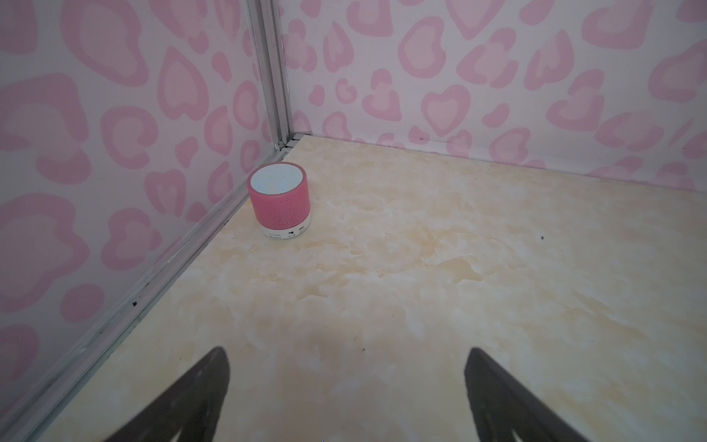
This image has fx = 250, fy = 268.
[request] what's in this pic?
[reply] A small pink cylindrical device with a pale top sits on a beige marbled surface, with dark gripper fingers at the bottom edge.
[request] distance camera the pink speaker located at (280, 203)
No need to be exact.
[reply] 24 cm
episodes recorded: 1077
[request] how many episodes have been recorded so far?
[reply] 1077 episodes
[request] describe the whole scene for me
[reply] A beige, marble-patterned surface is enclosed on two sides by pale pink panels covered in heart shapes, with a metal frame at the corner. A pink cylinder with a light top and white base stands near the left panel. Two dark gripper fingers poke in from the bottom, and the rest of the surface is mostly clear.
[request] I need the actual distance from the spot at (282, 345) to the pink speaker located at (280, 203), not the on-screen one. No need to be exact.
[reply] 12 cm
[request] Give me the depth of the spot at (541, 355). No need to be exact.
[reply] 19 cm
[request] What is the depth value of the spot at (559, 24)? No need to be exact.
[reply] 31 cm
